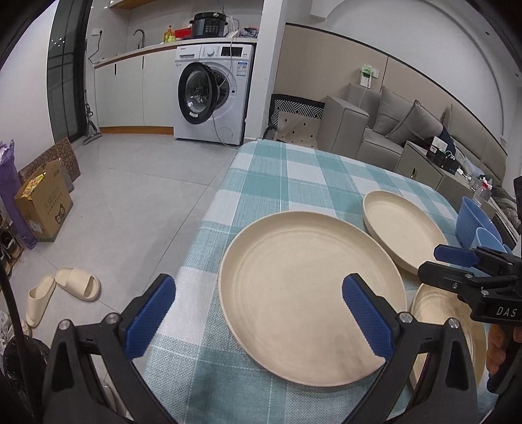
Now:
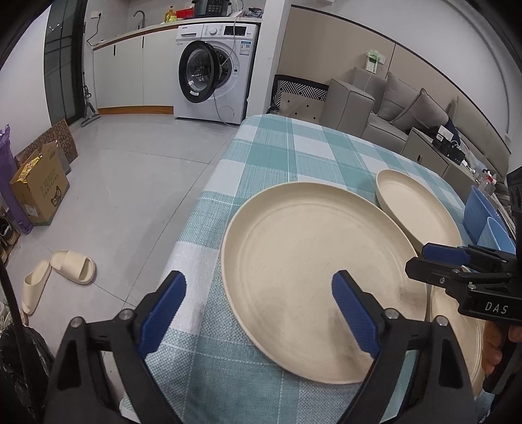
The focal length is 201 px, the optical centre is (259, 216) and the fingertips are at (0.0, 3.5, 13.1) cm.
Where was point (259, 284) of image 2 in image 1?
[252, 302]
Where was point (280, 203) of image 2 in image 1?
[272, 231]
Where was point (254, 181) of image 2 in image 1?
[248, 210]
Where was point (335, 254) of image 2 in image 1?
[322, 275]
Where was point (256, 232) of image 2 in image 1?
[250, 257]
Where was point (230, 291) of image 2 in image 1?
[226, 309]
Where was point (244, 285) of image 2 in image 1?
[239, 304]
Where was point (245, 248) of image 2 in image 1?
[240, 272]
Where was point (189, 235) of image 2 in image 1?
[191, 261]
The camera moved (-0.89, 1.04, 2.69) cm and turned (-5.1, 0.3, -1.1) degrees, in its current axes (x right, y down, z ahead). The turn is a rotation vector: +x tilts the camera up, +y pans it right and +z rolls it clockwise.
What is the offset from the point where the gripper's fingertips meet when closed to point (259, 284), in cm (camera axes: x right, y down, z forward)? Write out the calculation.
In image 1: (252, 302)
Lens distortion: small
Without the rotation = (252, 302) rotated by (5.1, -0.3, 1.1) degrees = (250, 281)
Disparity in x = 250 - 259 = -9 px, too small to triangulate
Estimated depth ≈ 15.2 cm
Right of the camera ≈ 0.0 cm
Down from the camera ≈ 5.3 cm
Offset = (right, down, depth) - fingertips = (0.0, 5.3, 15.2) - (0.0, 3.5, 13.1) = (0.0, 1.8, 2.1) cm
Would closing now pinch that exact spot? no
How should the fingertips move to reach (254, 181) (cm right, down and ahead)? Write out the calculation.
In image 1: (248, 210)
Lens distortion: small
Without the rotation = (248, 210) rotated by (5.1, -0.3, 1.1) degrees = (247, 192)
Disparity in y = 192 - 181 = 11 px
Pixels from centre = 192 - 216 = -24 px
Depth = (focal length * move down - pixels from centre * move ahead) / disparity = (201 * 1.04 - (-24) * 2.69) / 11 = (209.04 - (-64.56)) / 11 = 273.6 / 11 = 24.9 cm
Right of the camera = (x - centre x) * depth / focal length = (254 - 259) * 24.9 / 201 = -0.6 cm
Down from the camera = (y - centre y) * depth / focal length = (181 - 216) * 24.9 / 201 = -4.3 cm
Offset = (right, down, depth) - fingertips = (-0.6, -4.3, 24.9) - (0.0, 3.5, 13.1) = (-0.6, -7.8, 11.8) cm
Would closing now pinch that exact spot? no
